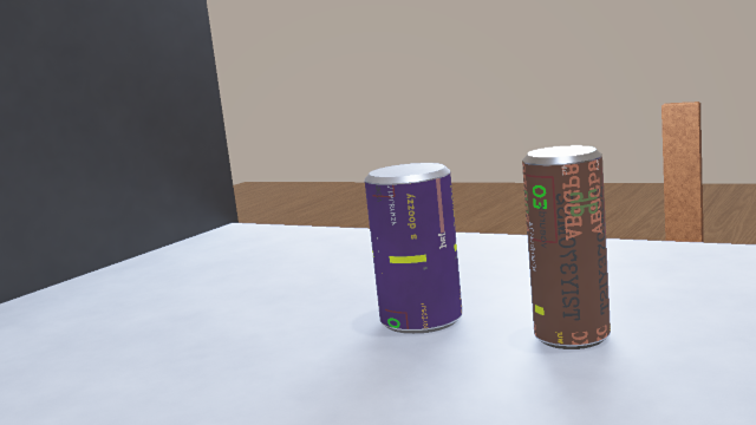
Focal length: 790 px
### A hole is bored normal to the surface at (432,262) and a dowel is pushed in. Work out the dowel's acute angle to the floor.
Approximately 0°.

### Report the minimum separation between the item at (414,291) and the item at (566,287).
Approximately 6.4 cm.

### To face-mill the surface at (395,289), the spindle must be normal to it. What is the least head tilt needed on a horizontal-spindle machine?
Approximately 0°.

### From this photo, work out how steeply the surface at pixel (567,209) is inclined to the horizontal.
Approximately 90°.

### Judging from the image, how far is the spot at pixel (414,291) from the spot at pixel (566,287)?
Approximately 11.7 cm.

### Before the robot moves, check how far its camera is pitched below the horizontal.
Approximately 12°.

